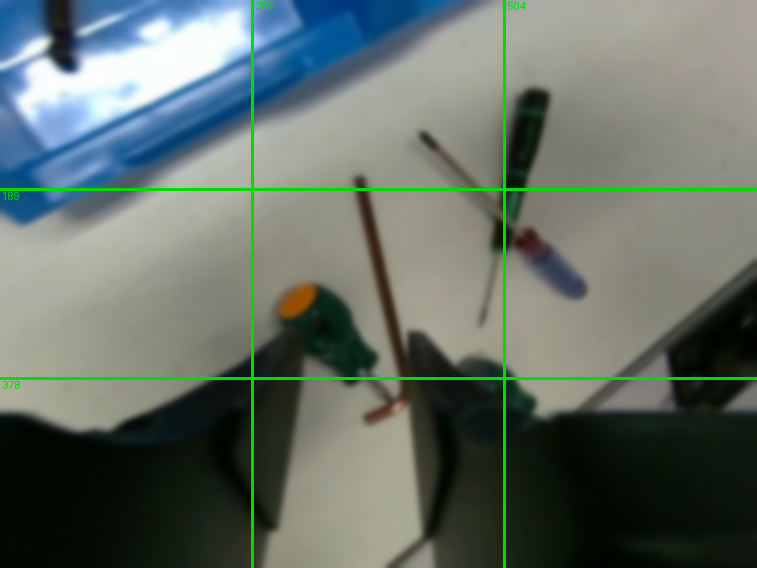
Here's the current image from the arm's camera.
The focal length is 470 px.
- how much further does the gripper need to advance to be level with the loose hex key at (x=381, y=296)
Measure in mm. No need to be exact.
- 86 mm
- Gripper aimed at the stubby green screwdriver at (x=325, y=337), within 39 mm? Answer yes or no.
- no
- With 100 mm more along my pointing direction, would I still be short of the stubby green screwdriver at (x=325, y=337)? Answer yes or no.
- no
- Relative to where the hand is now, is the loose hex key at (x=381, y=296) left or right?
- right
